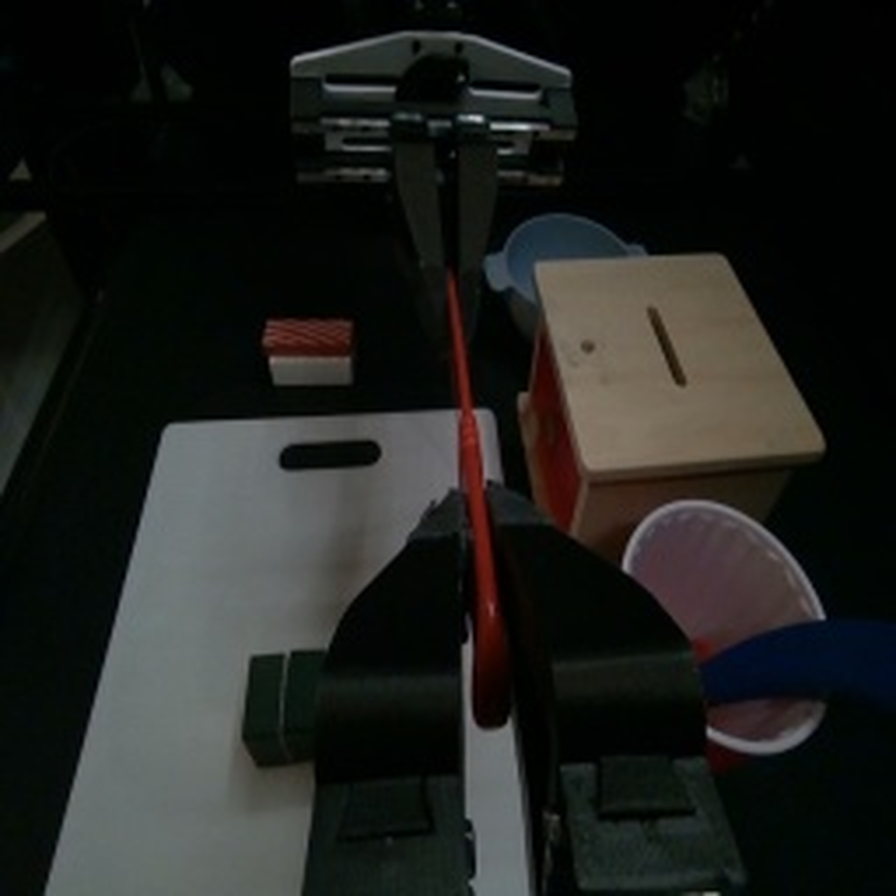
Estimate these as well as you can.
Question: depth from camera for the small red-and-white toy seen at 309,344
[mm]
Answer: Estimated at 446 mm.

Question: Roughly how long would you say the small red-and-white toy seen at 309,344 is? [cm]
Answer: around 7.2 cm

